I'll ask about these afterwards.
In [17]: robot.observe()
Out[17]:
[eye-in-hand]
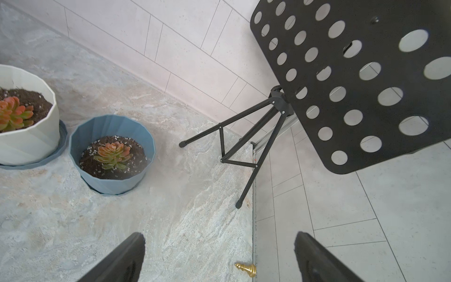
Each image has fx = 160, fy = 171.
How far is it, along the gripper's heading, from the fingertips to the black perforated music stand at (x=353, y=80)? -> 7.7 inches
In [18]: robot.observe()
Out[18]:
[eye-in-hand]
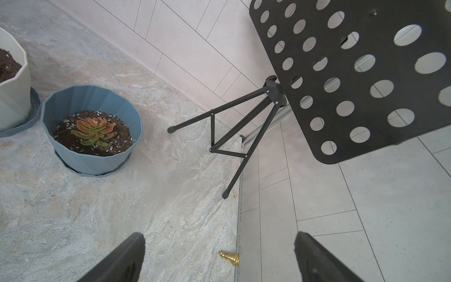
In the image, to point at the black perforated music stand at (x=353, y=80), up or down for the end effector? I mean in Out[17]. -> up
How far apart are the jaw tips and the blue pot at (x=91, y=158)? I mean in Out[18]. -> 10.1 inches
